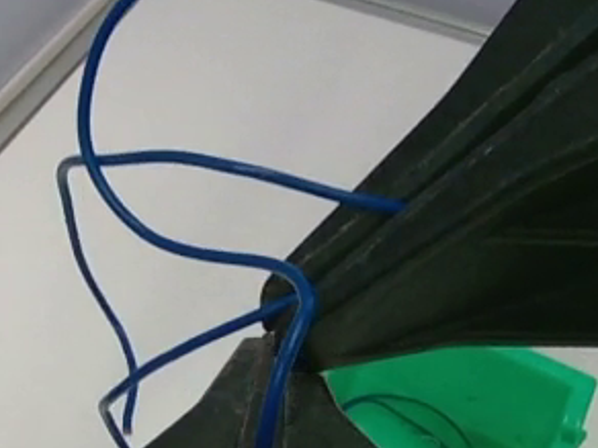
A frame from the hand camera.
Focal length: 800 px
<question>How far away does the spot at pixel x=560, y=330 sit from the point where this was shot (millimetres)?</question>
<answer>Close to 133mm.</answer>
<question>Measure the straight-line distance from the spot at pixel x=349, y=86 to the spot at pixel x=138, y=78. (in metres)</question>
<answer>Straight line: 0.155m.</answer>
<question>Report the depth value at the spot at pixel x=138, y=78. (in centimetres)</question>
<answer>Maybe 59.7cm.</answer>
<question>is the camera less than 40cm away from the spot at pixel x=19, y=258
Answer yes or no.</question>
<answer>no</answer>
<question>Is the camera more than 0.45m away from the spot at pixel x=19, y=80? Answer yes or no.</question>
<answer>yes</answer>
